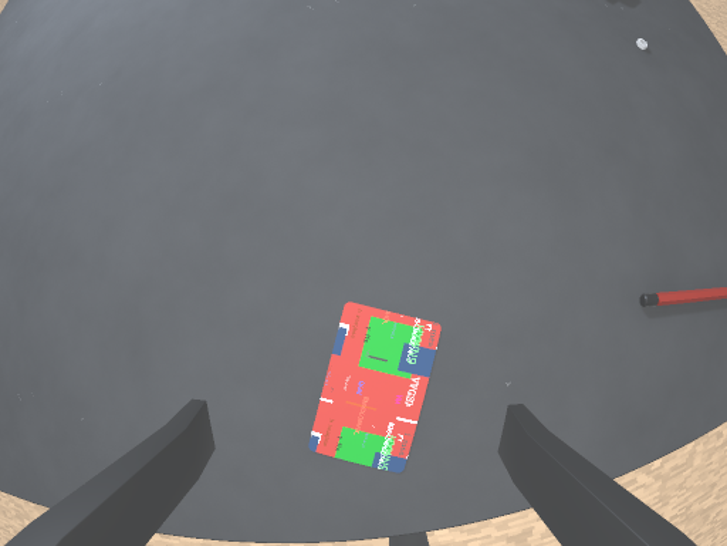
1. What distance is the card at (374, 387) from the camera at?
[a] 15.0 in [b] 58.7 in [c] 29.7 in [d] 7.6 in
d
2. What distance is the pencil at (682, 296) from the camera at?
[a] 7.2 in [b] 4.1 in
a
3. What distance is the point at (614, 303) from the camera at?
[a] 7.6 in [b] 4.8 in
a
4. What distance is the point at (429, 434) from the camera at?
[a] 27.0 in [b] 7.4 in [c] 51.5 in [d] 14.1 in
b
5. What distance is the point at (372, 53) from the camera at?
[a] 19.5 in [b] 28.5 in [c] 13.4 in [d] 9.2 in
d
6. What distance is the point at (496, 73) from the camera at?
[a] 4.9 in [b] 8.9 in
b
